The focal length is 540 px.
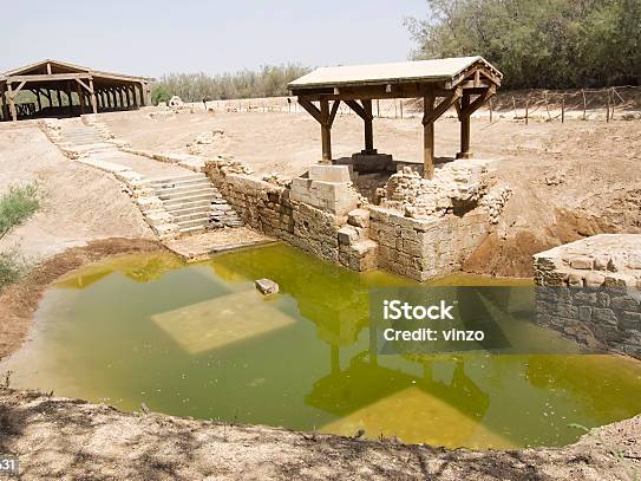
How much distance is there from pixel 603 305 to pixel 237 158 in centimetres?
1315

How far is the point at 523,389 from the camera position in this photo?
6.80 metres

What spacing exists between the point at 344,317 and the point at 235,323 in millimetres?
1851

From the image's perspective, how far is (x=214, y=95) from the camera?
49.8 meters

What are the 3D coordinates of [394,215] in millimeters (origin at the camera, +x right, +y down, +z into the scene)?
(1440, -481, 10555)

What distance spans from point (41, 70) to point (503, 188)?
22.8m

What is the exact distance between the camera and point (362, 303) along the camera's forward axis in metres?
9.85

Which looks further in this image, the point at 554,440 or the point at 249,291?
the point at 249,291

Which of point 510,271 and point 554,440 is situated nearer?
point 554,440

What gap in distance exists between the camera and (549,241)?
10549 millimetres

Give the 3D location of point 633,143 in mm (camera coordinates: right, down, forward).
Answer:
(7762, -2404, 13682)

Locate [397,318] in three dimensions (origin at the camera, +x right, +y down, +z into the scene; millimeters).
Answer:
(1334, 1357, 9473)

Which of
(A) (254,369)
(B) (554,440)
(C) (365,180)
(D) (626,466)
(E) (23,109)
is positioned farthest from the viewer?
(E) (23,109)

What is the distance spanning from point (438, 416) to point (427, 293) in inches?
145

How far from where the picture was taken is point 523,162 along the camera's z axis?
42.4 ft

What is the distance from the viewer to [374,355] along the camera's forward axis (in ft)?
26.4

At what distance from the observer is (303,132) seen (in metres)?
20.7

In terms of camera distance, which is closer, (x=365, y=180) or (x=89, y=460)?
(x=89, y=460)

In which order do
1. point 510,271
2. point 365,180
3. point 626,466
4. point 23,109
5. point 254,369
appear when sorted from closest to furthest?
1. point 626,466
2. point 254,369
3. point 510,271
4. point 365,180
5. point 23,109

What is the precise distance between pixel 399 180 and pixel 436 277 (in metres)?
2.11

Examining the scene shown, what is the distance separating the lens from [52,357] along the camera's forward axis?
8032 mm

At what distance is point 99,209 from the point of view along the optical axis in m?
15.1

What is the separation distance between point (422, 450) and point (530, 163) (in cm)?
990
